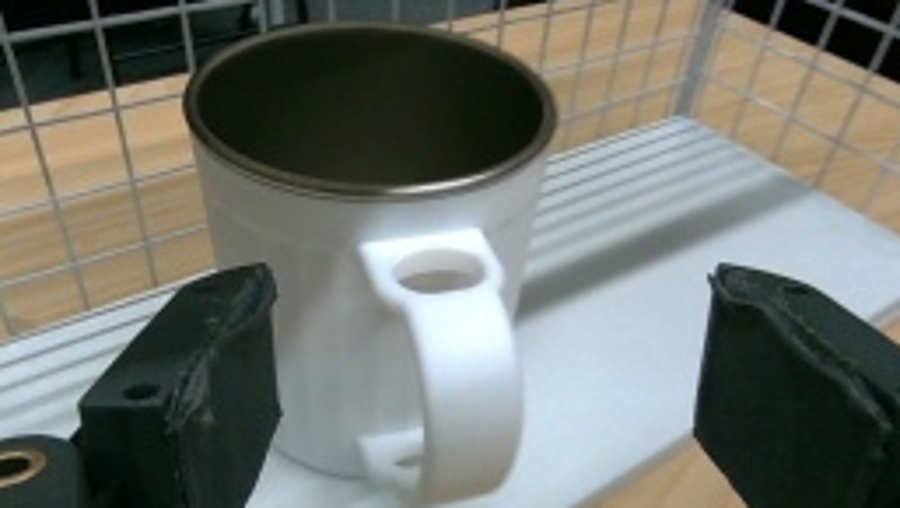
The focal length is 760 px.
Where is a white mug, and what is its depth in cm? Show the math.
Pixel: (372, 127)
Opposite edges: (330, 471), (380, 26)
Apparent size = sqrt((380 - 330)^2 + (471 - 26)^2) = 448 px
Actual size: about 12.8 cm
Depth = focal length * actual size / apparent size = 760 * 12.8 / 448 = 21.7 cm
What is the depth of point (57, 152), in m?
0.36
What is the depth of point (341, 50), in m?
0.22
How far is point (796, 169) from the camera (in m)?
0.40
